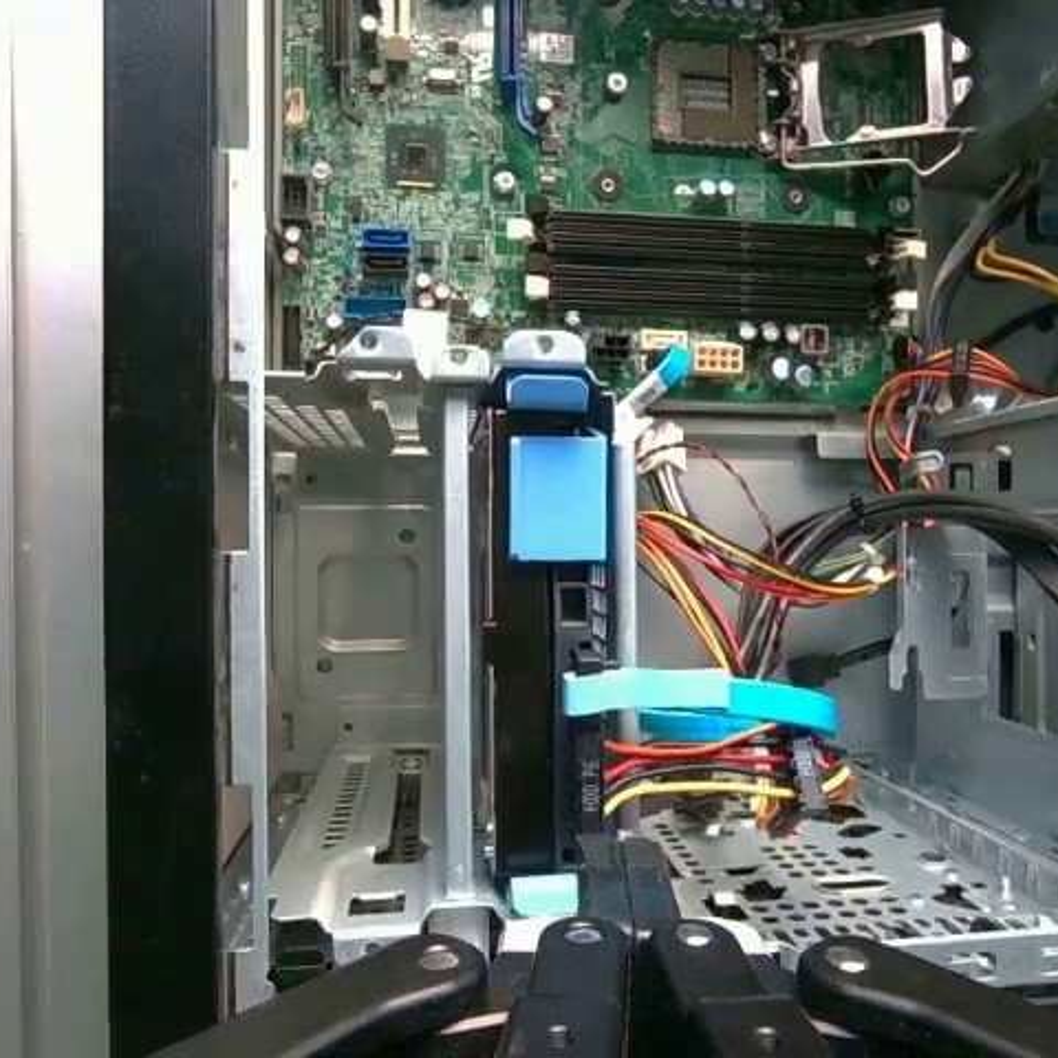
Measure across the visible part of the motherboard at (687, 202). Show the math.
True span: about 24.1 cm
Endpoints: (278, 202), (911, 202)
Apparent span = 911 - 278 = 633 px
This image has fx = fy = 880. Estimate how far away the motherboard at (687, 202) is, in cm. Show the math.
Depth = focal length * true span / apparent span = 880 * 24.1 / 633 = 33.5 cm
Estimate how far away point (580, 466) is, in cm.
18.3
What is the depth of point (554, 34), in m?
0.324
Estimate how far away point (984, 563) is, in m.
0.303
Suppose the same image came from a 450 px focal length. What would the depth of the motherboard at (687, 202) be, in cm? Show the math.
Depth = focal length * true span / apparent span = 450 * 24.1 / 633 = 17.1 cm
